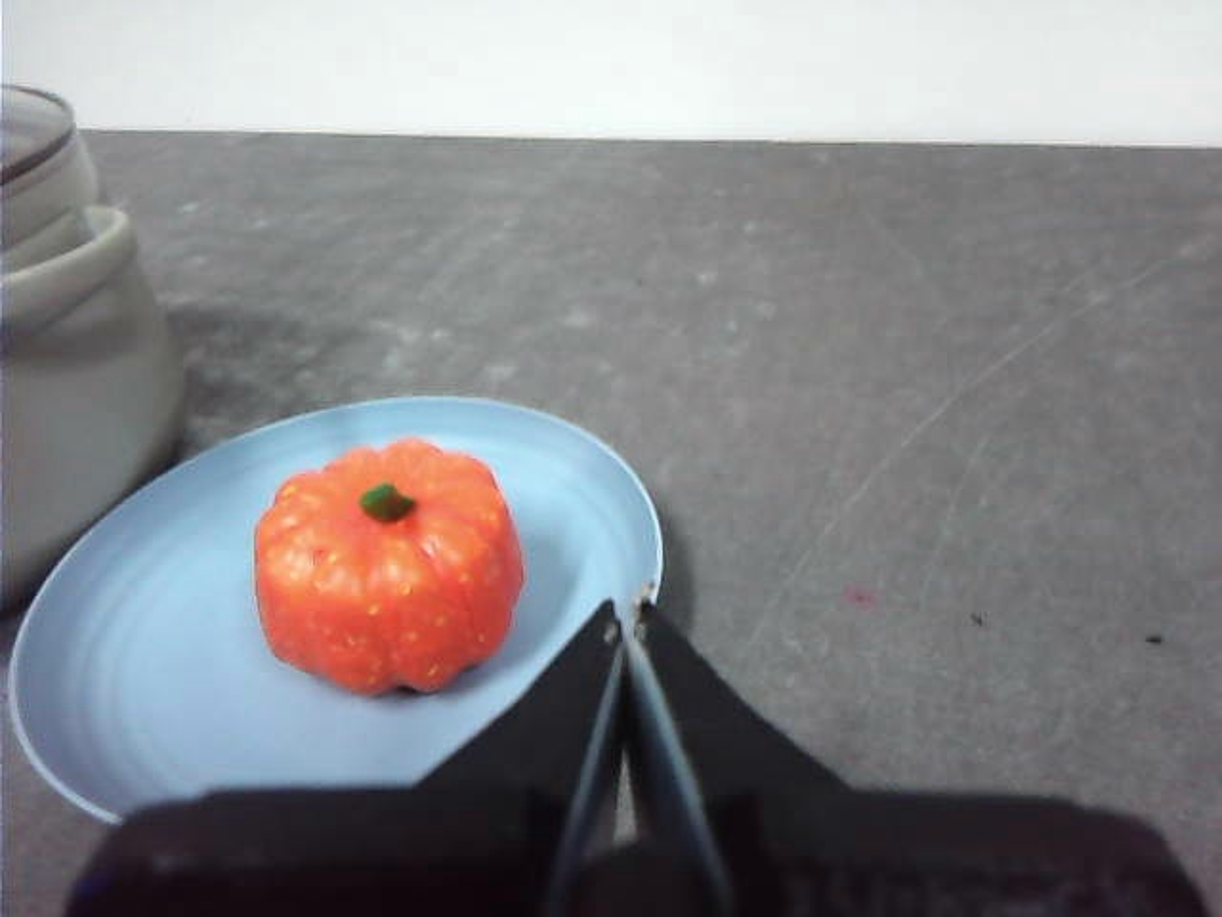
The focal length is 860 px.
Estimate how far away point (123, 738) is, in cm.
25.2
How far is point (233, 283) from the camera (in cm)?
53.2
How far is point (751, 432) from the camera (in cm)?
37.5
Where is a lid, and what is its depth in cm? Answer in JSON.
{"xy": [35, 119], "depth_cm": 31.7}
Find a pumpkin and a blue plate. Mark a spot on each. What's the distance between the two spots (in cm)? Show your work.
Pumpkin: pixel (388, 553), depth ≈ 23.9 cm
Blue plate: pixel (149, 692), depth ≈ 26.8 cm
Gap across the image ≈ 9.4 cm
Depth gap = 26.8 − 23.9 = 2.9 cm
Total distance = √(gap across the image² + depth gap²) = √(9.4² + 2.9²) = 9.8 cm
